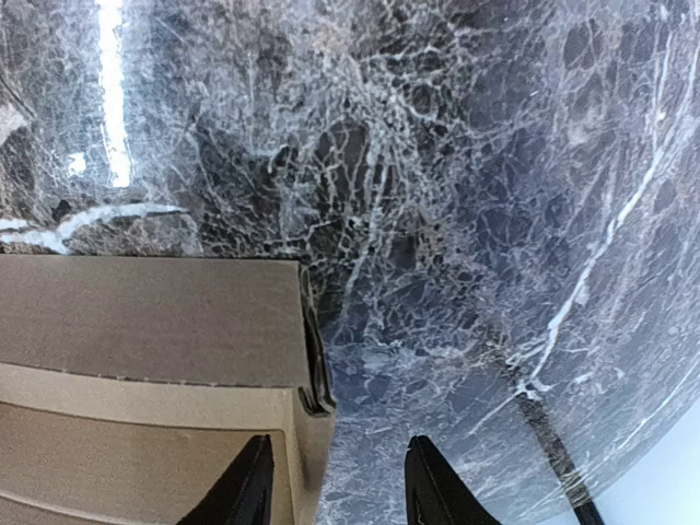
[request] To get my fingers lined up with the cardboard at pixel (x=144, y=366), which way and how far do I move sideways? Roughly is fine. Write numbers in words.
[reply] Left: four centimetres
